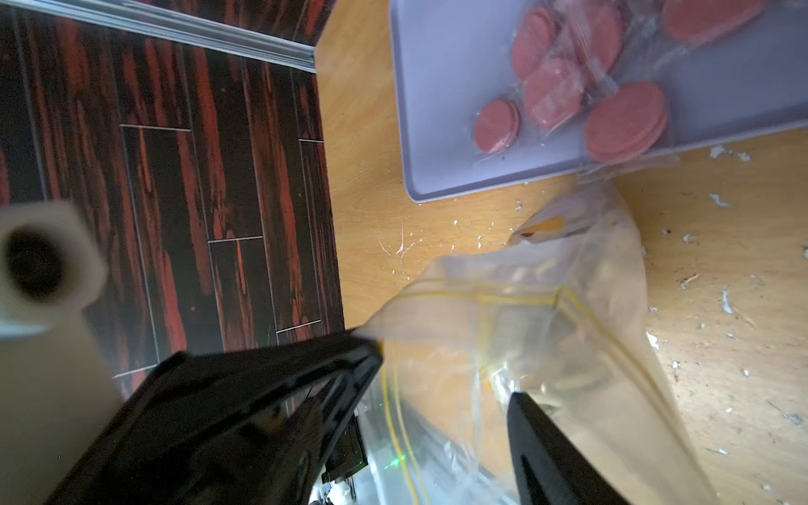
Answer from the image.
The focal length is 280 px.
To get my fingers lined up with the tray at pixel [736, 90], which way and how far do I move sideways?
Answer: right 169 mm
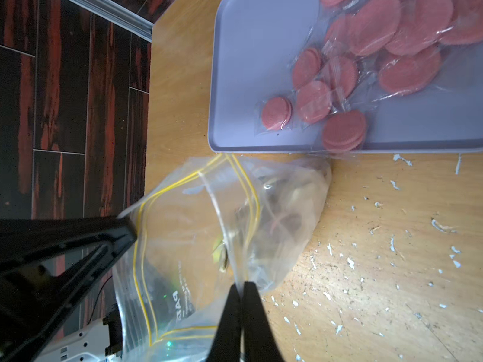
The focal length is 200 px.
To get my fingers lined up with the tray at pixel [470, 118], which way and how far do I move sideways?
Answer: right 184 mm
